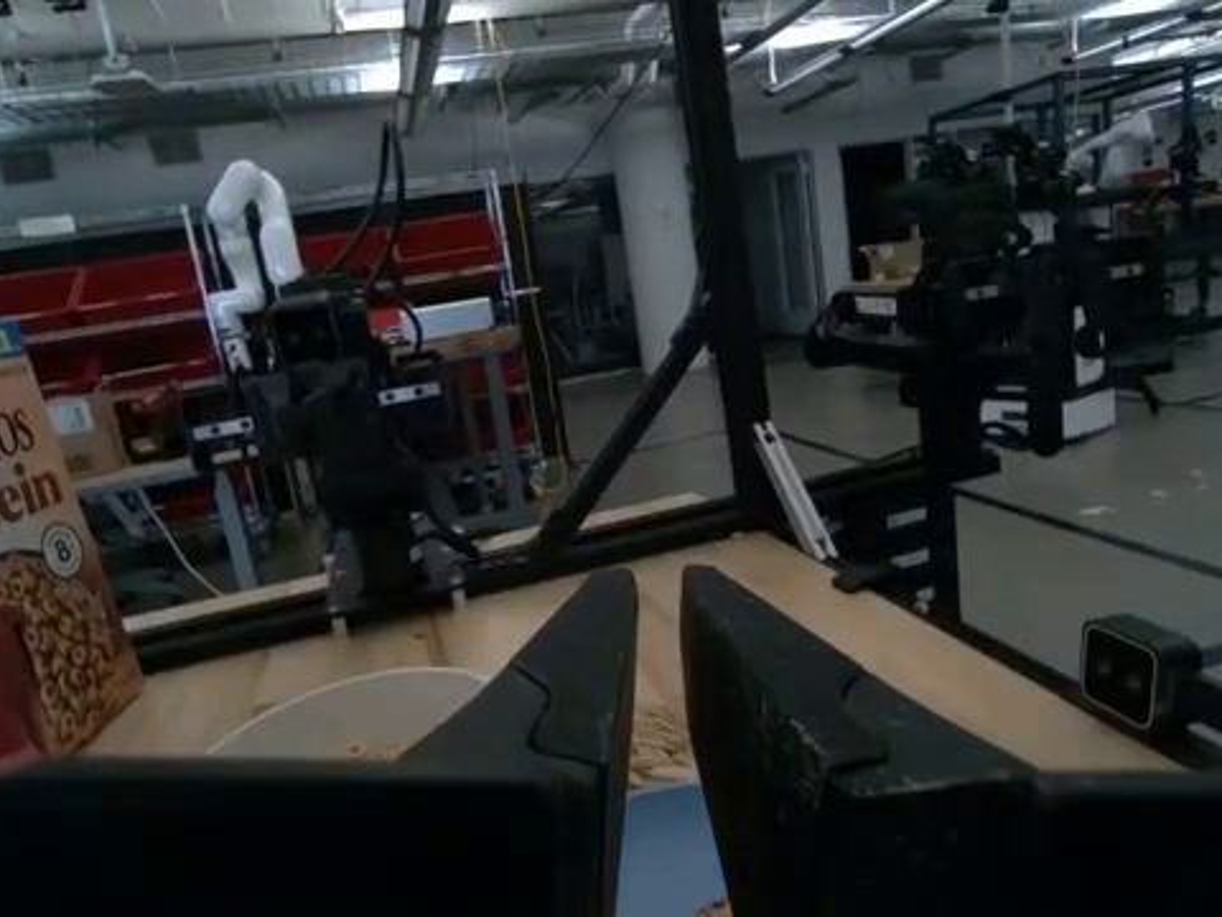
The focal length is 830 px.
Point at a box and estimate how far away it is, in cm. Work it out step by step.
Position in the image: (85, 421)
Opposite edges: (79, 399), (98, 475)
Apparent span = √((98 - 79)² + (475 - 399)²) = 78 px
Real span ≈ 25.5 cm
Distance from the camera = focal length · real span / apparent span = 830 · 25.5 / 78 = 271.3 cm
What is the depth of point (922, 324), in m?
0.825
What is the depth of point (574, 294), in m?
5.988
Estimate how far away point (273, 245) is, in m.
2.580
